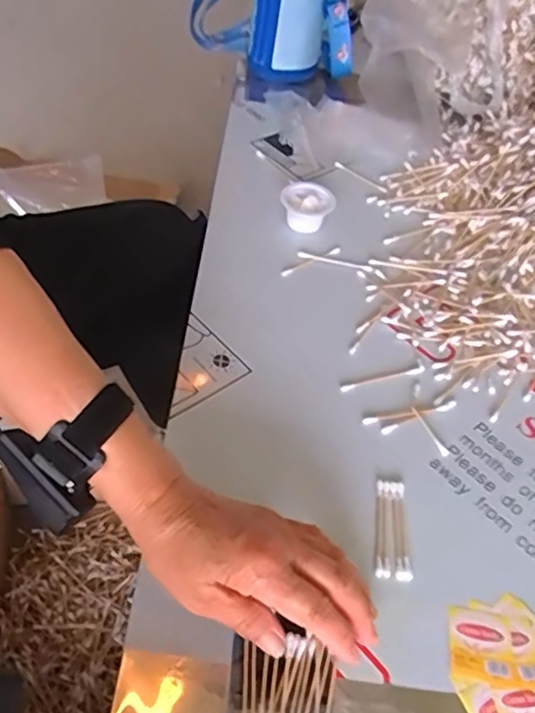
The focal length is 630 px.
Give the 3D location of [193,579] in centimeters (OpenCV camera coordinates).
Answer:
(-4.1, 12.3, 33.5)

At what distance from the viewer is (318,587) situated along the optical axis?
0.35 meters

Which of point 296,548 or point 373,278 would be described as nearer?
point 296,548

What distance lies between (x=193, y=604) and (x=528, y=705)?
211 mm

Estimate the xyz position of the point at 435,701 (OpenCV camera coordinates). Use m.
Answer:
(0.100, 0.205, 0.364)

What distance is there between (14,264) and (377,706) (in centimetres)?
32.9

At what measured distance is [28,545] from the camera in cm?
81.3

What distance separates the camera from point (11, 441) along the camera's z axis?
0.38 metres

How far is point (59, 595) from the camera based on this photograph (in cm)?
74.7

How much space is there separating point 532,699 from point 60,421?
0.32 metres

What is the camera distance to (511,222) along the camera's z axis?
646 millimetres

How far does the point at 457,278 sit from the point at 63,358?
1.315 feet

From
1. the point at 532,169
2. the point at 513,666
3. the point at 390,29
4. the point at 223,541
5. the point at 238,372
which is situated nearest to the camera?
the point at 223,541

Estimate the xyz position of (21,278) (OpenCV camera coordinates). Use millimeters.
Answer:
(-138, -43, 347)

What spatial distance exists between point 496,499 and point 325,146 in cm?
45.5

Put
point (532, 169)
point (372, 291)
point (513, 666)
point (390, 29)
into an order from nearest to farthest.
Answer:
point (513, 666) < point (372, 291) < point (532, 169) < point (390, 29)

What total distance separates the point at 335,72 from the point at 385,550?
65.5 cm

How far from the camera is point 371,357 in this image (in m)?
0.55

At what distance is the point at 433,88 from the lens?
0.81 meters

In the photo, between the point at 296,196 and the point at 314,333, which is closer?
the point at 314,333

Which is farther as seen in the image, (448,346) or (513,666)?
(448,346)

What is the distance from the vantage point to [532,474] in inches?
19.02

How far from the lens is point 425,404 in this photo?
0.51 meters
